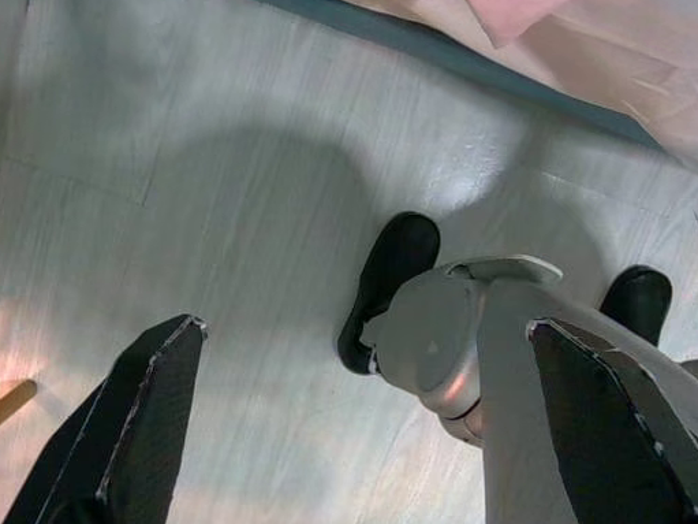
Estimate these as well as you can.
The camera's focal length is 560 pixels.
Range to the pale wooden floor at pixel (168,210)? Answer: 612 mm, roughly.
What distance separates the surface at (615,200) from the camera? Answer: That's 626 mm.
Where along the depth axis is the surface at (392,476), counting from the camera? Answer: I'd say 685 mm.
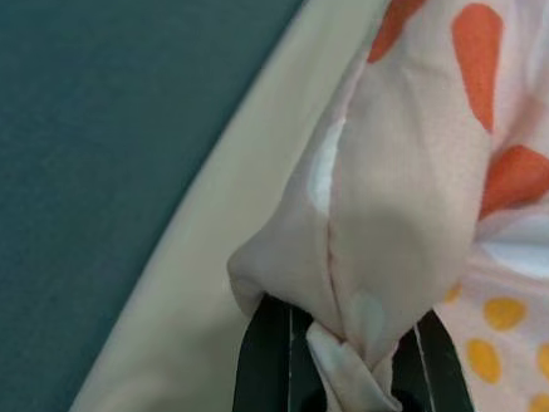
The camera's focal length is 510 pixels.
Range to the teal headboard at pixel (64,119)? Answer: 318 mm, roughly.
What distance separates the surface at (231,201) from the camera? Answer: That's 354 mm.
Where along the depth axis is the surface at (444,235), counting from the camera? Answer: I'd say 68 mm.
